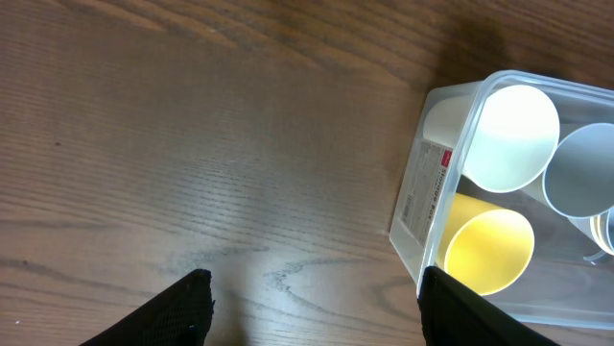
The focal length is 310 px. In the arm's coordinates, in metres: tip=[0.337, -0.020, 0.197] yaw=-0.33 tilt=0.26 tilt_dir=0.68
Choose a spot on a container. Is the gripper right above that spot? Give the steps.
Container: at (559, 294)
Where the gripper would land: (276, 157)
Gap right in the image: about 0.348 m
Gap up in the image: about -0.177 m
Image right, in the arm's axes = (cos(yaw), sin(yaw)) = (cos(-0.33), sin(-0.33)) = (0.946, -0.324)
Image up, in the arm's axes = (-sin(yaw), cos(yaw)) = (0.324, 0.946)
Move = gap right * image right + gap up * image up = 0.348 * (0.946, -0.324) + (-0.177) * (0.324, 0.946) = (0.272, -0.280) m
Goal = tip + move = (0.337, -0.020) + (0.272, -0.280) = (0.609, -0.300) m
Length of the move = sqrt(0.272^2 + (-0.280)^2) = 0.390 m
Lined up (within 0.02 m)? 0.390 >= 0.02, so no
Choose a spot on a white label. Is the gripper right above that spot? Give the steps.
White label: at (429, 168)
Where the gripper would land: (276, 157)
Gap right in the image: about 0.123 m
Gap up in the image: about 0.000 m
Image right, in the arm's axes = (cos(yaw), sin(yaw)) = (cos(-0.33), sin(-0.33)) = (0.946, -0.324)
Image up, in the arm's axes = (-sin(yaw), cos(yaw)) = (0.324, 0.946)
Move = gap right * image right + gap up * image up = 0.123 * (0.946, -0.324) + 0.000 * (0.324, 0.946) = (0.116, -0.040) m
Goal = tip + move = (0.337, -0.020) + (0.116, -0.040) = (0.453, -0.060) m
Length of the move = sqrt(0.116^2 + (-0.040)^2) = 0.123 m
Lined up (within 0.02 m)? 0.123 >= 0.02, so no
